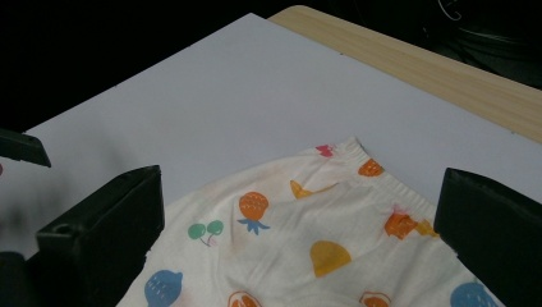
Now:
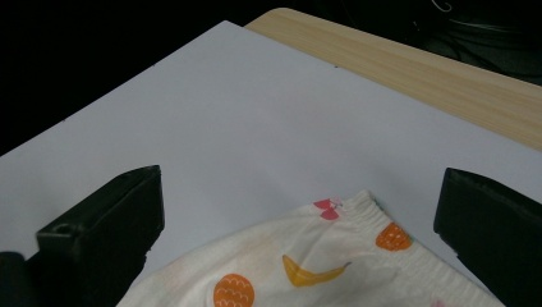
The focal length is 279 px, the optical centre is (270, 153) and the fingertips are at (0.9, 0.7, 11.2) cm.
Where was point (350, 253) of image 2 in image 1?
[339, 179]
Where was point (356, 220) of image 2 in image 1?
[345, 157]
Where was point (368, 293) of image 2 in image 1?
[349, 201]
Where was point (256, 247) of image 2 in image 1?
[271, 175]
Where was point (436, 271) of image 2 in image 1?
[397, 188]
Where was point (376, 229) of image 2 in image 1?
[359, 163]
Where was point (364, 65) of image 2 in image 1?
[365, 55]
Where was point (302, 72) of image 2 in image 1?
[313, 56]
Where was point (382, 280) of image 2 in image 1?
[359, 194]
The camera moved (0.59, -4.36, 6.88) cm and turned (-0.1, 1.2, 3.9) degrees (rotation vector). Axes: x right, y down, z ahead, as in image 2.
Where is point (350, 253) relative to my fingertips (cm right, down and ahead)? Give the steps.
Same point in image 1: (339, 179)
Lens distortion: small
With the camera's turn undone = (339, 179) rotated by (0.1, -1.2, -3.9) degrees = (334, 174)
Shift in y = 174 - 253 = -79 px
Pixels from centre = 174 - 153 = 21 px
Depth = (focal length · move down - pixels from centre · move ahead) / shift = (279 · (-4.36) - 21 · 6.88) / (-79) = (-1216.44 - 144.48) / (-79) = -1360.92 / (-79) = 17.2 cm
Right of the camera = (x - centre x) · depth / focal length = (350 - 270) · 17.2 / 279 = 4.9 cm
Down from the camera = (y - centre y) · depth / focal length = (253 - 153) · 17.2 / 279 = 6.2 cm
Offset = (right, down, depth) - fingertips = (4.9, 6.2, 17.2) - (0.9, 0.7, 11.2) = (4.0, 5.5, 6.0) cm
If I closed now, would that point be between the fingertips? no
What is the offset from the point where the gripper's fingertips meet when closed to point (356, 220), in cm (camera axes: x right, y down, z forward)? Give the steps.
Same point in image 1: (345, 157)
Lens distortion: small
With the camera's turn undone = (345, 157) rotated by (0.1, -1.2, -3.9) degrees = (339, 152)
Shift in y = 152 - 220 = -68 px
Pixels from centre = 152 - 153 = -1 px
Depth = (focal length · move down - pixels from centre · move ahead) / shift = (279 · (-4.36) - (-1) · 6.88) / (-68) = (-1216.44 - (-6.88)) / (-68) = -1209.56 / (-68) = 17.8 cm
Right of the camera = (x - centre x) · depth / focal length = (356 - 270) · 17.8 / 279 = 5.5 cm
Down from the camera = (y - centre y) · depth / focal length = (220 - 153) · 17.8 / 279 = 4.3 cm
Offset = (right, down, depth) - fingertips = (5.5, 4.3, 17.8) - (0.9, 0.7, 11.2) = (4.6, 3.6, 6.6) cm
If I closed now, would that point be between the fingertips? no
